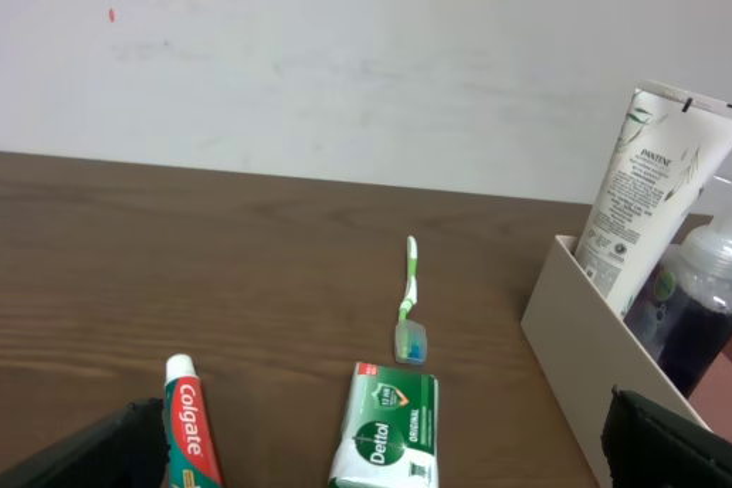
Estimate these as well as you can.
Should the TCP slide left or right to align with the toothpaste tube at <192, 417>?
left
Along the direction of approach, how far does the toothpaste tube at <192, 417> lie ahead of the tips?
about 12.2 cm
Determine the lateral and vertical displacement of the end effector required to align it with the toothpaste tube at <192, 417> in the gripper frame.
10.4 cm left and 12.4 cm down
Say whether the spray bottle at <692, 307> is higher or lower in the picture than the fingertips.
higher
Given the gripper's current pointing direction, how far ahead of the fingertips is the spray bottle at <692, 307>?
about 18.3 cm
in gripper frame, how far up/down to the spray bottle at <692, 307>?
8.9 cm down
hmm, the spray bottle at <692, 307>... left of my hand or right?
right
